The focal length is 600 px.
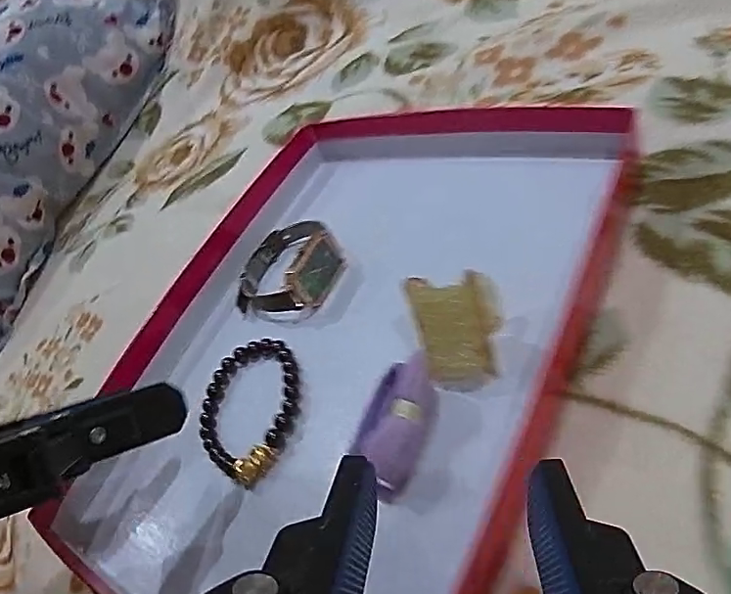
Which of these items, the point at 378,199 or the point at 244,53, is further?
the point at 244,53

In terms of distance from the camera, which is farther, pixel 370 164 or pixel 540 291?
pixel 370 164

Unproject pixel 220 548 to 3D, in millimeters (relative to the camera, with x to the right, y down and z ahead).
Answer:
(-62, 102, 228)

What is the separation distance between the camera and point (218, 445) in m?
0.260

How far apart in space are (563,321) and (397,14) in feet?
1.326

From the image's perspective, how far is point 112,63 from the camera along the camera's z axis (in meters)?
0.674

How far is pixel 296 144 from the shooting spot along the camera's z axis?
1.231ft

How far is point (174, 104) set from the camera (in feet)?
2.204

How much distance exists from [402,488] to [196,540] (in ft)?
0.322

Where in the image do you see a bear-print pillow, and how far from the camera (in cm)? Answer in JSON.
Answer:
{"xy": [22, 175], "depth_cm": 59.9}

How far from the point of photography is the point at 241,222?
0.349 meters

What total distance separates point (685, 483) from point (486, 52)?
1.109 feet

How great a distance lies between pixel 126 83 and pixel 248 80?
8.28 inches

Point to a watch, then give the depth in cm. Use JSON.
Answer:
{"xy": [296, 273], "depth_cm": 28.7}

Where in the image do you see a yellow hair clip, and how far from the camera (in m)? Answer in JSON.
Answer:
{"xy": [455, 334], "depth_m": 0.222}

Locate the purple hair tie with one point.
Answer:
(398, 426)

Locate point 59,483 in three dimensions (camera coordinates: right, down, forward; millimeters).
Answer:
(-92, 53, 156)

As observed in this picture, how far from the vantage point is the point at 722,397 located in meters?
0.171

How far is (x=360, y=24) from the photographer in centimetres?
52.3

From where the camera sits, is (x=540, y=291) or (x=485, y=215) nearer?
(x=540, y=291)

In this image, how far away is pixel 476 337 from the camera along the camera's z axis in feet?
0.718
